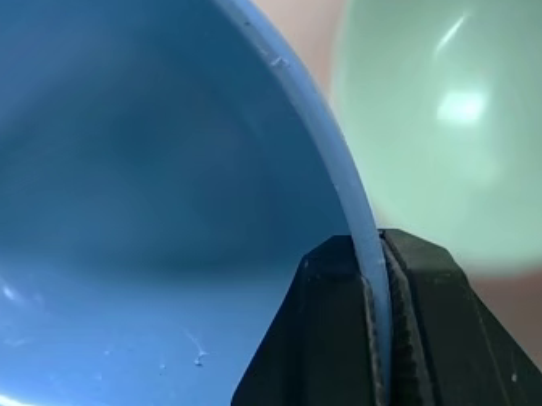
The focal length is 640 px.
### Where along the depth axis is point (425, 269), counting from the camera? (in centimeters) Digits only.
8

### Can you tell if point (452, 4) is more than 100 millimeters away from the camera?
Yes.

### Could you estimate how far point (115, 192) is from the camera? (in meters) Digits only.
0.13

